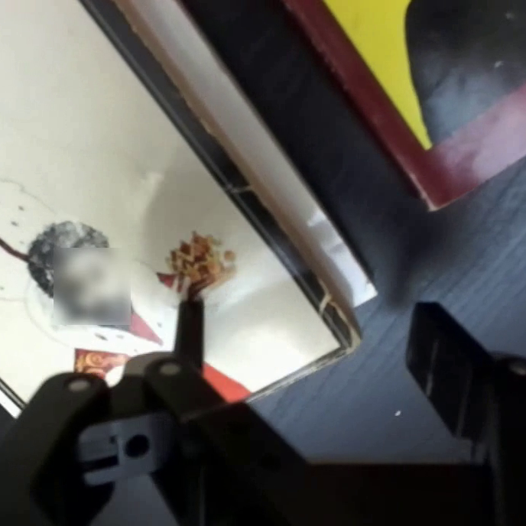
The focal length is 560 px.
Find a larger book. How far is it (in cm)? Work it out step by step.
Pixel: (280, 183)
Edge pixels: (234, 161), (271, 134)
Span in the image = sqrt((271 - 234)^2 + (161 - 134)^2) = 46 px
Real span ≈ 1.3 cm
Depth = focal length * real span / span in the image = 560 * 1.3 / 46 = 15.8 cm
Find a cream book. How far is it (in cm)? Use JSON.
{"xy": [17, 153], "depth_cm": 16.5}
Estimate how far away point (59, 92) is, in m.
0.158
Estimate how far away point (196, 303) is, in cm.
16.2
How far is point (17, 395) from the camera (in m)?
0.198
